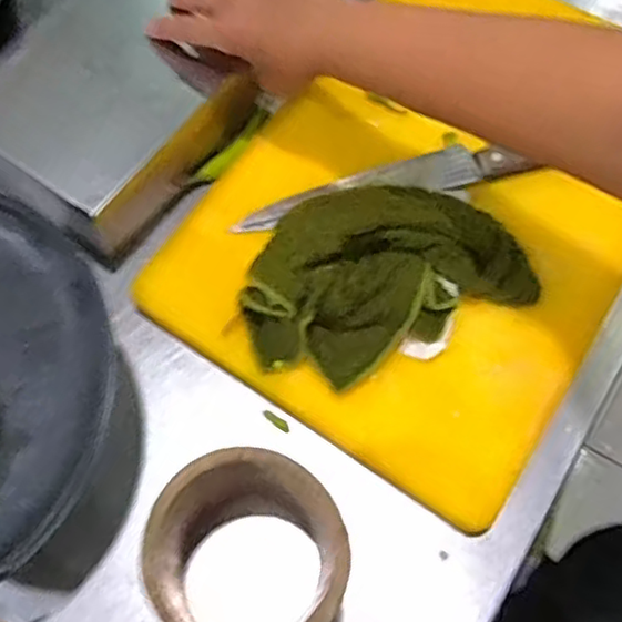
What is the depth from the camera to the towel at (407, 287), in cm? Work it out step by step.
Edges: (251, 345), (506, 229)
True span across the view ≈ 19.7 cm
Apparent span = √((506 - 251)² + (345 - 229)²) = 280 px
Focal length ≈ 710 px
Distance from the camera = focal length × true span / apparent span = 710 × 19.7 / 280 = 50.0 cm
